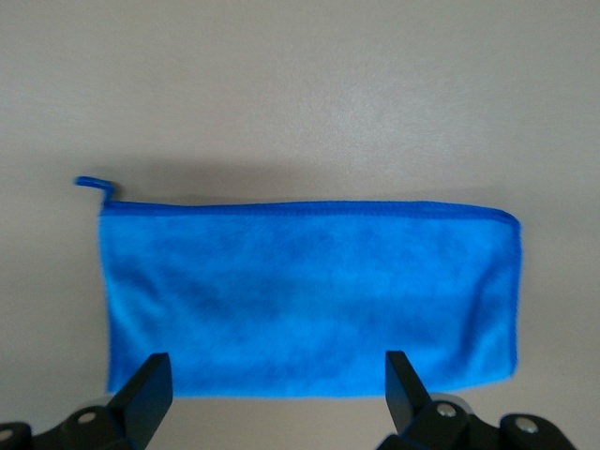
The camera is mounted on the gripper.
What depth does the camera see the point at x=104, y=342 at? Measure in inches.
About 10.7 inches
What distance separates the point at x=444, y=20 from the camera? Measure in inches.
About 8.9 inches
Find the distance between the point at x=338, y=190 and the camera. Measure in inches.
About 9.8 inches
